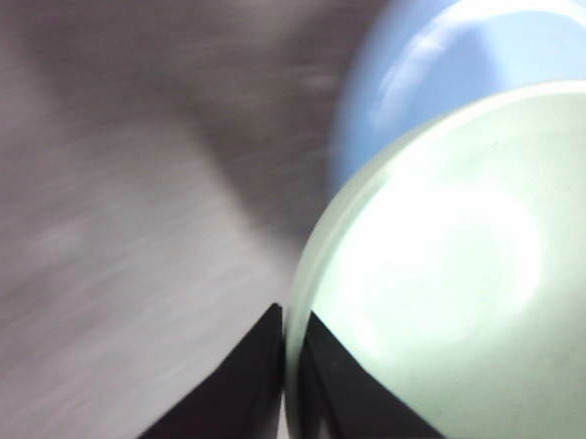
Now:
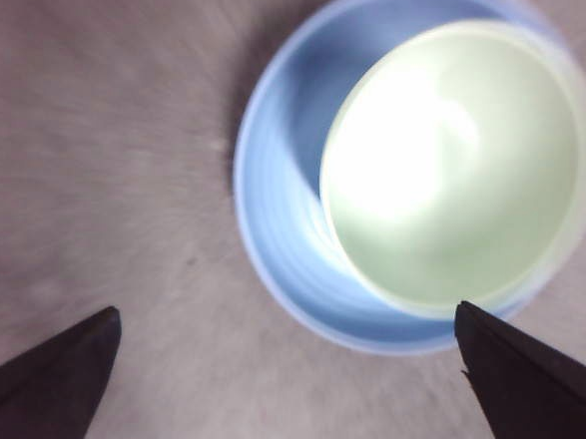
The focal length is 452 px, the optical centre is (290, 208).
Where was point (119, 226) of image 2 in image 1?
[168, 174]
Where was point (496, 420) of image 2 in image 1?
on the gripper
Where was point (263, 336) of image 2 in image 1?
hidden
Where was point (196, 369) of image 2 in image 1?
hidden
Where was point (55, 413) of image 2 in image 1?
on the gripper
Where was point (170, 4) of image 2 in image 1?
out of view
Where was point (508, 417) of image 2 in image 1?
on the gripper
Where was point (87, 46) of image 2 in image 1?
out of view
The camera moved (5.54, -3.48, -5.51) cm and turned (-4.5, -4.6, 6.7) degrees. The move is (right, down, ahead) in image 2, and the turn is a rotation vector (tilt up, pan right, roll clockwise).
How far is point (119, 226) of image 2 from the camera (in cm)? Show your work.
Match in image 1: (168, 174)
Lens distortion: small
Without the rotation = (168, 174) rotated by (4.5, 4.6, -6.7) degrees = (200, 151)
Disparity in x = 200 - 119 = 81 px
Pixels from centre = 200 - 290 = -90 px
Depth = (focal length * move right - pixels from centre * move ahead) / disparity = (452 * 5.54 - (-90) * (-5.51)) / 81 = (2504.08 - 495.9) / 81 = 2008.18 / 81 = 24.8 cm
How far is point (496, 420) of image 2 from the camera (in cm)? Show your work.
Match in image 1: it moves with the camera, so can't triangulate
Depth: about 10.2 cm
